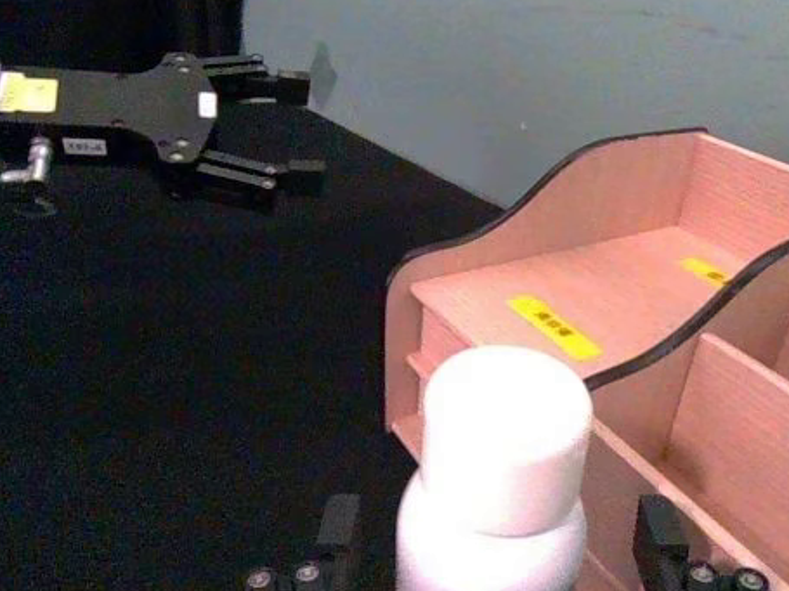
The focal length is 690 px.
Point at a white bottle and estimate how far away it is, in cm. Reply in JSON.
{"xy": [493, 526], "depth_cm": 13.9}
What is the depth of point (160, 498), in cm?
29.6
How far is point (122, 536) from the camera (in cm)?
27.8
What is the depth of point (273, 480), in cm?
31.0
